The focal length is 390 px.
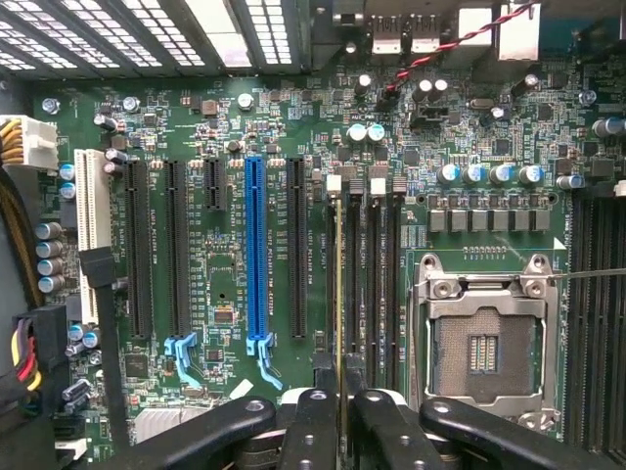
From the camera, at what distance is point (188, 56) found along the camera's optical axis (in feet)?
0.561

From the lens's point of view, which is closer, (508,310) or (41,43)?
(41,43)

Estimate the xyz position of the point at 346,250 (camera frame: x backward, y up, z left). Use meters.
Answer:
(-0.197, -0.005, -0.018)

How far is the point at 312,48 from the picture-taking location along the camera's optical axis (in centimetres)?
19.0

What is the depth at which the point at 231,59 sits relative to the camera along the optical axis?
0.580 feet

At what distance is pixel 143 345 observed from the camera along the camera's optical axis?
205mm

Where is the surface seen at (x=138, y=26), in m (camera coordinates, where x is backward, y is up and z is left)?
(-0.144, 0.080, 0.066)

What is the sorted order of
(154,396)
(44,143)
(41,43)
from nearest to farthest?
(41,43) → (44,143) → (154,396)

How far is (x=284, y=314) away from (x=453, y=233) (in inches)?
3.82

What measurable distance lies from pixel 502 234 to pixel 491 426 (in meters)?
0.128

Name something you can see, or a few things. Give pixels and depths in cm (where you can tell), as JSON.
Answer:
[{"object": "ram", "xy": [339, 295]}, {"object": "empty CPU socket", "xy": [484, 343], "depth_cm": 19.8}]

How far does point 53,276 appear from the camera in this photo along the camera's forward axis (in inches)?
7.83

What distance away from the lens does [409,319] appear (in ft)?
0.653

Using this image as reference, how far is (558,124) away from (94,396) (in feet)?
0.927

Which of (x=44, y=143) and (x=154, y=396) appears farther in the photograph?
(x=154, y=396)

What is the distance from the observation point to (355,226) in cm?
19.5

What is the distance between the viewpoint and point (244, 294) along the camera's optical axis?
0.202m

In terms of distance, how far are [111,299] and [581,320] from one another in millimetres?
238
